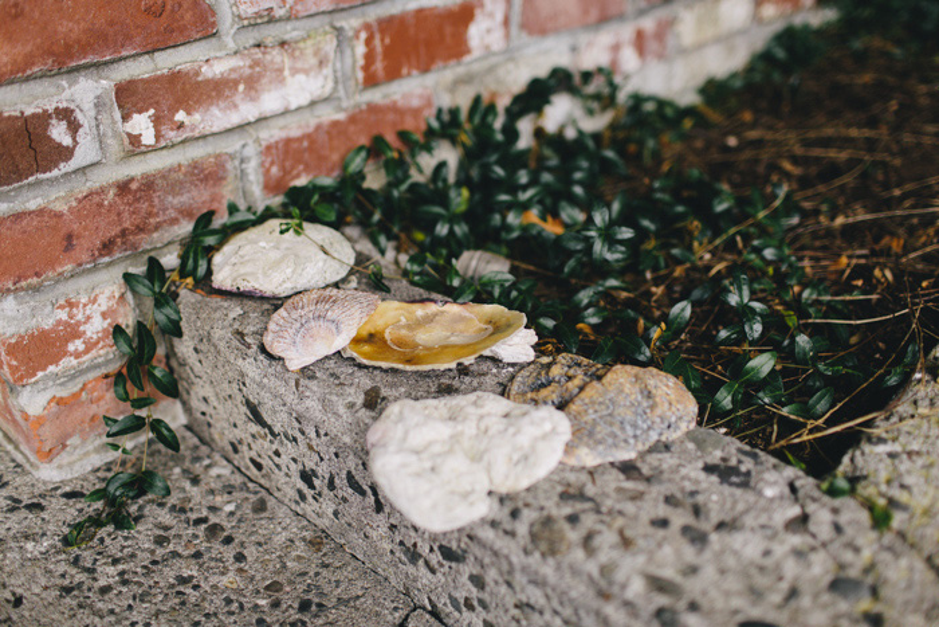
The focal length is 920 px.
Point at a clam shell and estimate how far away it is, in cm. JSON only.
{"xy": [431, 334], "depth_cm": 63.5}
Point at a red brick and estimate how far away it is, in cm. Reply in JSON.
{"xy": [224, 91], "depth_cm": 67.9}
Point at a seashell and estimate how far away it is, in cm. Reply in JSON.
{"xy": [462, 454], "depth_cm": 53.8}
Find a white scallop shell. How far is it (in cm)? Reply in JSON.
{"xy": [282, 259], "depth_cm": 67.5}
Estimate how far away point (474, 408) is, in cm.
56.4
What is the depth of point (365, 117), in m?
0.780
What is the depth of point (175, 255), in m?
0.703
